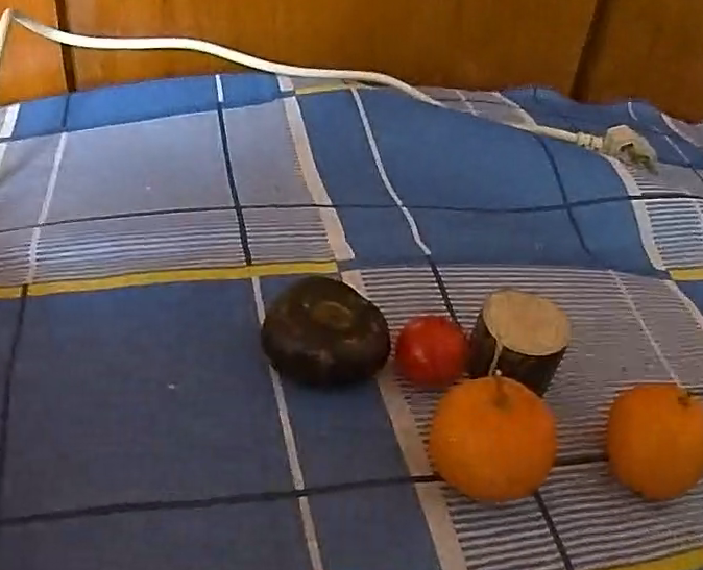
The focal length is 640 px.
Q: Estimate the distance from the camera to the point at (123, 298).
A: ~238 mm
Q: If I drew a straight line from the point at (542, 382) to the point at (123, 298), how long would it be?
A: ~159 mm
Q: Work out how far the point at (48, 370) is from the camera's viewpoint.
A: ~205 mm
